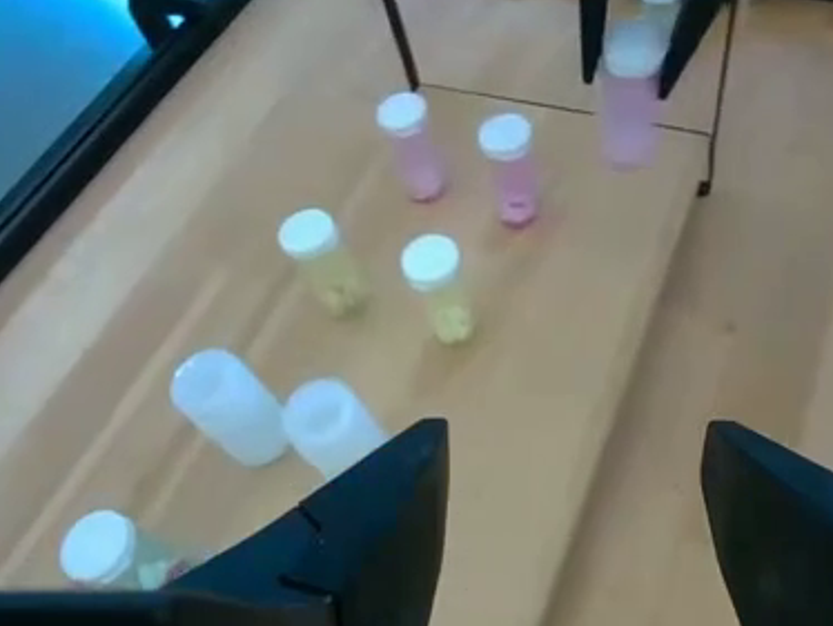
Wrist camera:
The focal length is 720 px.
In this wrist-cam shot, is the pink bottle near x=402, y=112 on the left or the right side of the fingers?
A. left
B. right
A
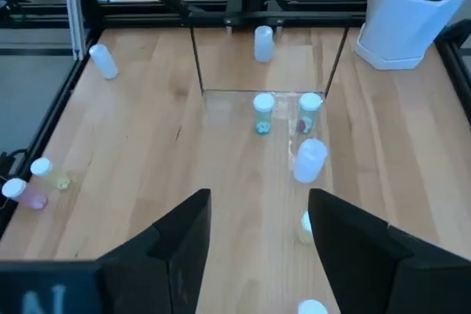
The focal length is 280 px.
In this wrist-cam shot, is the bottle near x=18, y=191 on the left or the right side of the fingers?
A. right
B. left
B
